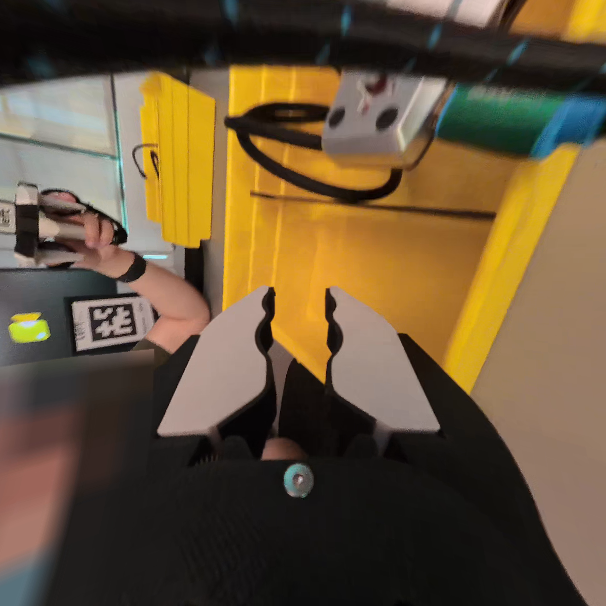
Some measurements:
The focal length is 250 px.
Depth reading at the point at (433, 403)? No need to be exact.
Judging by eye, the point at (433, 403) is 0.07 m from the camera.
Find the depth of the point at (544, 329). No need to be exact.
The distance from the camera to the point at (544, 329) is 0.14 m.
For this image, is the point at (89, 83) less than 1.5 m away from the camera?
no
Estimate the true distance between the point at (416, 199) and the point at (433, 403). No need to be exact.
The point at (416, 199) and the point at (433, 403) are 0.17 m apart.
Let me know the depth of the point at (328, 451). No need to be exact.
The distance between the lens and the point at (328, 451) is 0.28 m.
